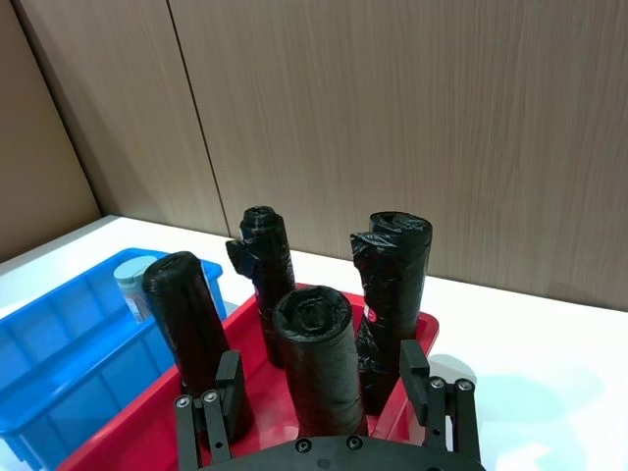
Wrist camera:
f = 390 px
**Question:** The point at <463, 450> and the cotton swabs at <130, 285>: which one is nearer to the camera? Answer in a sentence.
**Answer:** Between the point at <463, 450> and the cotton swabs at <130, 285>, the one that comes first in depth is the point at <463, 450>.

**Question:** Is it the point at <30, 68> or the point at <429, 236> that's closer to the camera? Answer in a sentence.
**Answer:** Between the point at <30, 68> and the point at <429, 236>, the one more in the foreground is the point at <429, 236>.

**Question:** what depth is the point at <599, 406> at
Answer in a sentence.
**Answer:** In camera coordinates, the point at <599, 406> has a depth of 30.5 cm.

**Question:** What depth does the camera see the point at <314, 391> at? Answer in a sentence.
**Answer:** From the lens, the point at <314, 391> is about 19.8 cm away.

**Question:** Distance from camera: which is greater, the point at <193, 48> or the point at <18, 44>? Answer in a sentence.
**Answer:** Between the point at <193, 48> and the point at <18, 44>, the one lying at greater depth is the point at <18, 44>.

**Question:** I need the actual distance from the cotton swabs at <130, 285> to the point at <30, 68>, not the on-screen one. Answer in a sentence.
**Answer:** Measured point to point, the cotton swabs at <130, 285> and the point at <30, 68> are 60.1 cm apart.

